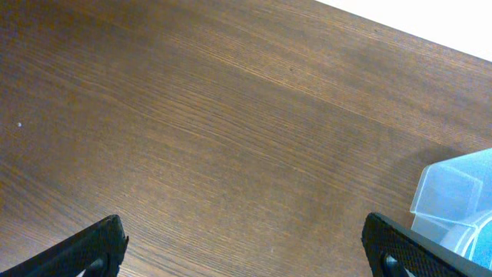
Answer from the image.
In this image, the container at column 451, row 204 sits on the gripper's right.
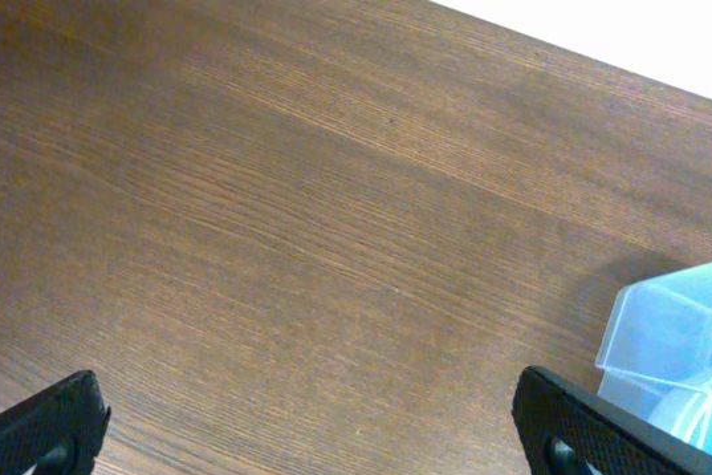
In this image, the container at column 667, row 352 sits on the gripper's right.
